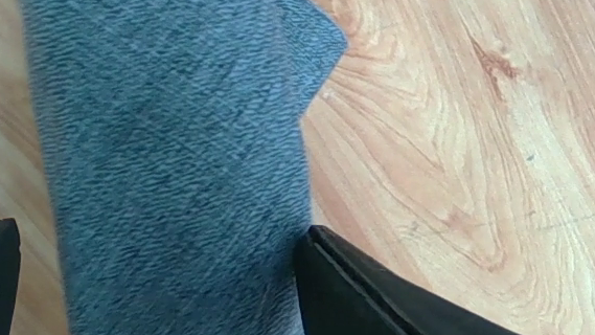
Question: From the camera, how far is the spot at (306,214)?
A) 33.8cm
B) 50.0cm
C) 22.8cm
D) 15.4cm
Answer: D) 15.4cm

Question: Of the spot at (398,8) and the napkin seen at (173,151), which is a longer way from the camera?
A) the spot at (398,8)
B) the napkin seen at (173,151)
Answer: A) the spot at (398,8)

Question: Please estimate how far the napkin seen at (173,151) lies from the spot at (306,214).
A) 5.7cm
B) 2.3cm
C) 8.8cm
D) 3.6cm
Answer: D) 3.6cm

